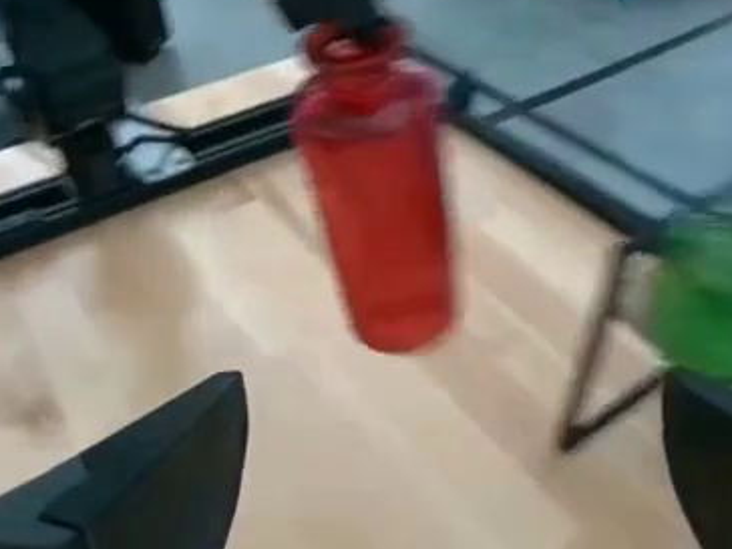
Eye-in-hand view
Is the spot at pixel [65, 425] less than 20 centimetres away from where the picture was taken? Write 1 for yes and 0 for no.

0

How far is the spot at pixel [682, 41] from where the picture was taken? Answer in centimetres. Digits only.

279.5

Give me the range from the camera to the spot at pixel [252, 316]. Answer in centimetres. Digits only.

53.9

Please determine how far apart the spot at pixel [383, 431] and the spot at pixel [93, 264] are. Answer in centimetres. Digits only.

31.4

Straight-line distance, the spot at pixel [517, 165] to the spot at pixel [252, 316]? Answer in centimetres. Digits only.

32.4

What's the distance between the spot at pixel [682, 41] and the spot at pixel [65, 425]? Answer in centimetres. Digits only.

302.4

